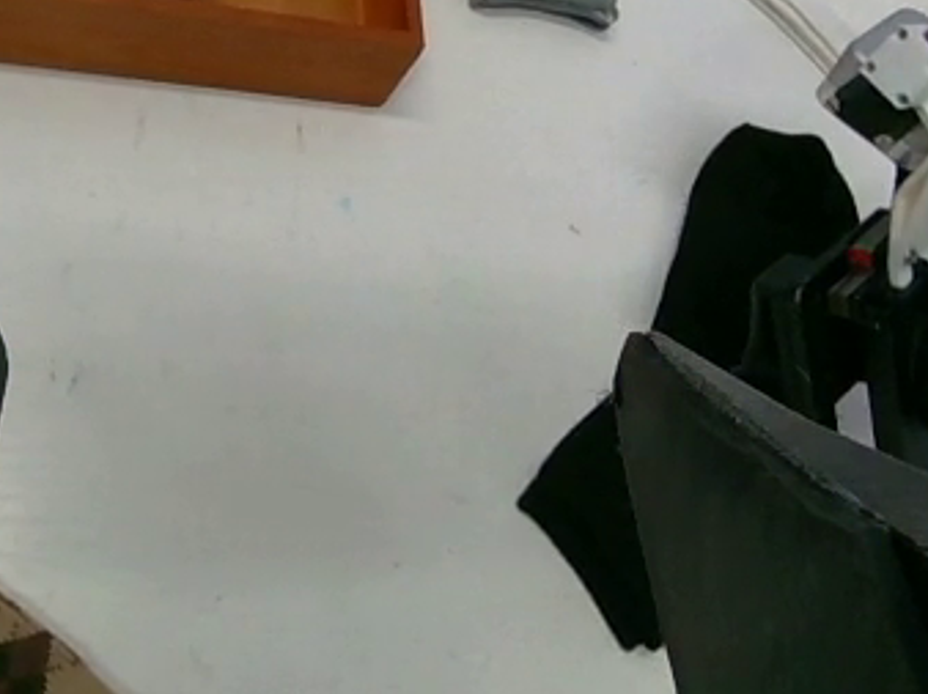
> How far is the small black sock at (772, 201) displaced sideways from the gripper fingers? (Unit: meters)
0.200 m to the right.
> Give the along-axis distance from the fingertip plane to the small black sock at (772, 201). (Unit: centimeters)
24.9 cm.
